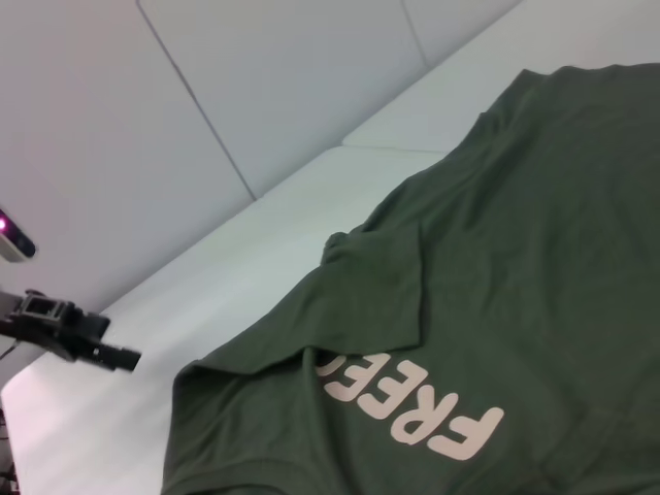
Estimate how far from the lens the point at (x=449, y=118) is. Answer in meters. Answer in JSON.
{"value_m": 0.884}
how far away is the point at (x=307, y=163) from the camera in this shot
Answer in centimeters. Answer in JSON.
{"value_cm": 103.8}
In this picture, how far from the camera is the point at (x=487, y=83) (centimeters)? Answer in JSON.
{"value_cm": 91.5}
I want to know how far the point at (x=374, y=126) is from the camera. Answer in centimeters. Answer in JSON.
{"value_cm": 101.2}
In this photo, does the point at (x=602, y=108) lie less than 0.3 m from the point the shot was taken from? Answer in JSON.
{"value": false}
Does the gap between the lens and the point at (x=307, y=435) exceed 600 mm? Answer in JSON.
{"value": false}
